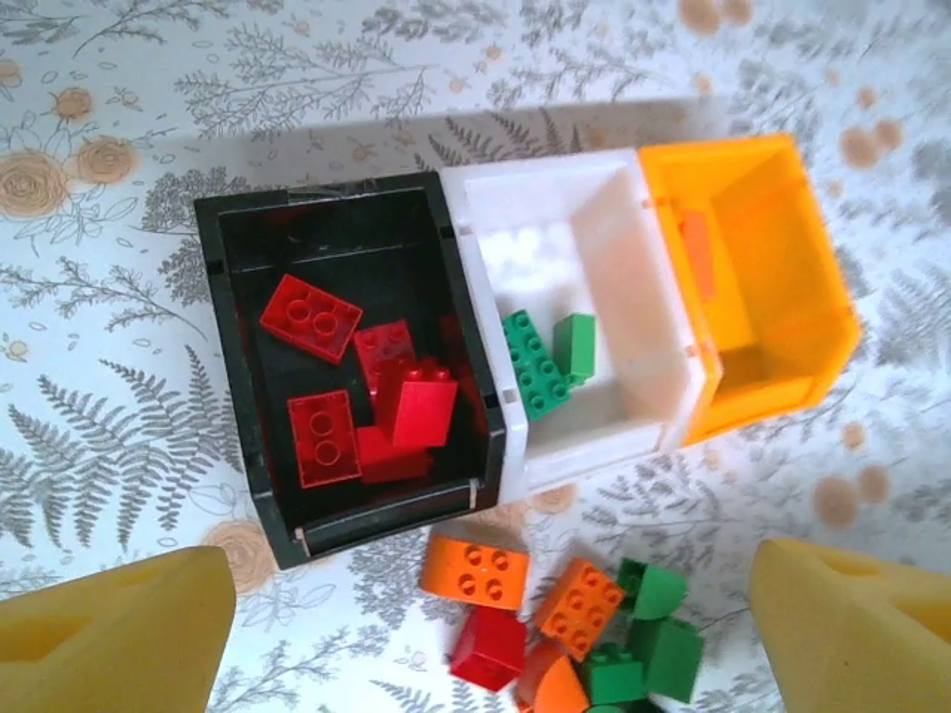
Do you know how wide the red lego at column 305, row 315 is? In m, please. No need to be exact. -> Best guess: 0.05m.
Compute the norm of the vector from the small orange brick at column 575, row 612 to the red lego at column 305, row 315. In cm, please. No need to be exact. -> 23cm or so.
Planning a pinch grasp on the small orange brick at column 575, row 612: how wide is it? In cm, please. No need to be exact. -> It measures about 4cm.
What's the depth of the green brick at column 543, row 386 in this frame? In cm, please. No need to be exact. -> Looks like 35cm.
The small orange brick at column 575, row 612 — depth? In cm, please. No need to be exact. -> I'd estimate 34cm.
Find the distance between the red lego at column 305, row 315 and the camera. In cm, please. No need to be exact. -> The depth is 33cm.
